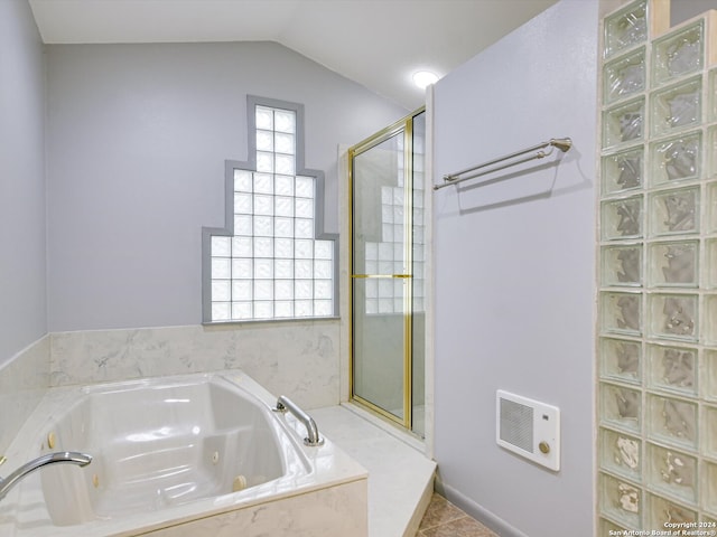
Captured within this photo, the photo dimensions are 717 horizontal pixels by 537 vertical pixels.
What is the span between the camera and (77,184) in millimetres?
2535

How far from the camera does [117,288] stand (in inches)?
103

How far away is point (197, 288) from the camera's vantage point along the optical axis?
281cm

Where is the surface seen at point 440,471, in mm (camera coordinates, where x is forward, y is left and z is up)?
(2150, -396, -977)

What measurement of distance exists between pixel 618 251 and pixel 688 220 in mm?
208

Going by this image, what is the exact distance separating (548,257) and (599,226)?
0.69 feet

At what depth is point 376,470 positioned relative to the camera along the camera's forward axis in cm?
213

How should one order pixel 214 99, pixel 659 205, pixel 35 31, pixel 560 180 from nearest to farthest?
1. pixel 659 205
2. pixel 560 180
3. pixel 35 31
4. pixel 214 99

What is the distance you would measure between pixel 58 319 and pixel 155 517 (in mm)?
1813

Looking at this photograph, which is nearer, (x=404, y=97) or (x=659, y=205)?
(x=659, y=205)

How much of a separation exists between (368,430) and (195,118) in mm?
2211

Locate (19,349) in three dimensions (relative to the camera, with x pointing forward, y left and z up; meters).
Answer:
(1.83, 1.39, -0.33)

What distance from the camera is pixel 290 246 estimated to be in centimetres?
310

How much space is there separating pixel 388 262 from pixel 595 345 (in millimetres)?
1505

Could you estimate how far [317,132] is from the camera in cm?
316

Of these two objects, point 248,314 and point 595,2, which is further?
point 248,314

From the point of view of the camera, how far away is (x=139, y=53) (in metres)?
2.68

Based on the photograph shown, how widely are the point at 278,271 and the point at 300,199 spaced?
0.53 meters

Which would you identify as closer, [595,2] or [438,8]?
[595,2]

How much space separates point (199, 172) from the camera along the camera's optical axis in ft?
9.27

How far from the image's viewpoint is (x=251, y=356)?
9.68ft

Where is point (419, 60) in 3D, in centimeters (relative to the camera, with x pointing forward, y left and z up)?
(268, -37, 125)

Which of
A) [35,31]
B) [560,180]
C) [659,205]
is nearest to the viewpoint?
[659,205]
